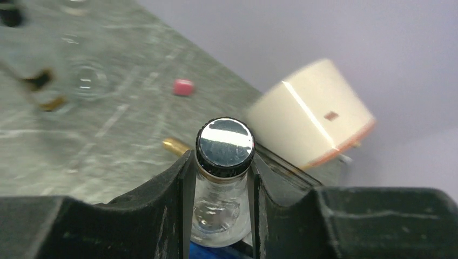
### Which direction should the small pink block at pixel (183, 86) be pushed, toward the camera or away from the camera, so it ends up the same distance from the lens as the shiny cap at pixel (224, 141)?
toward the camera

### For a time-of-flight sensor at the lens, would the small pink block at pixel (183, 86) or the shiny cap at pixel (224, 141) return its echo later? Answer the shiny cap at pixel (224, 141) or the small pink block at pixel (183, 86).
the small pink block

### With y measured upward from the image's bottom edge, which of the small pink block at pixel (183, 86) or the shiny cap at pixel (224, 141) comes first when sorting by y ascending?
the shiny cap

